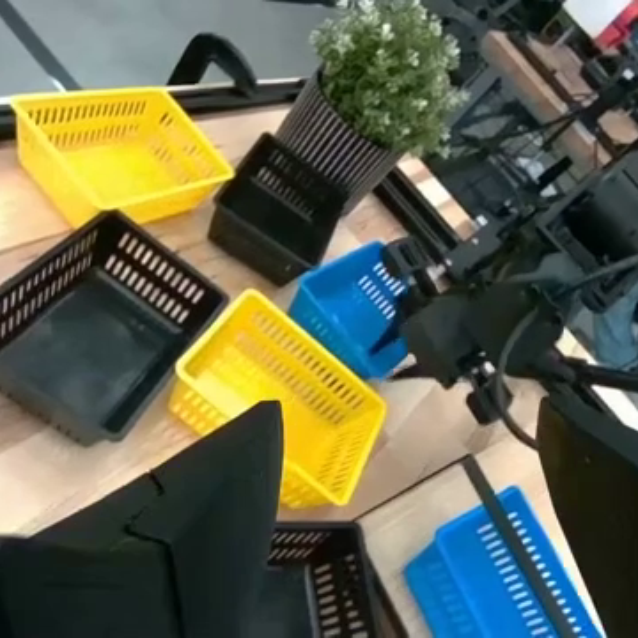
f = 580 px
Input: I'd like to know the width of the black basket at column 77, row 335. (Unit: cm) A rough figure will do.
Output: That'd be about 12cm.
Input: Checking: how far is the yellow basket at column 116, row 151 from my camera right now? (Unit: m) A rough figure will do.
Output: 0.53m.
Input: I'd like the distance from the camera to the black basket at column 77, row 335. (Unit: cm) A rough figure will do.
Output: It's about 41cm away.
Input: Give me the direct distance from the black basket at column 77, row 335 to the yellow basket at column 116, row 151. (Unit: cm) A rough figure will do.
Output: Roughly 21cm.
